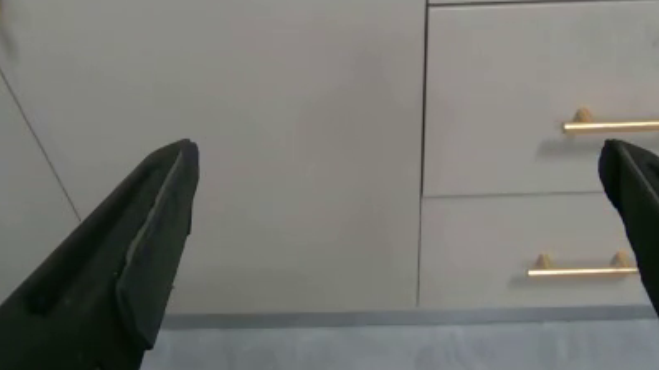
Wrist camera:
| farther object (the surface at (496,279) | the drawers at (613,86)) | the surface at (496,279) |
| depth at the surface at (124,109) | 54 centimetres |
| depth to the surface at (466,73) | 49 centimetres |
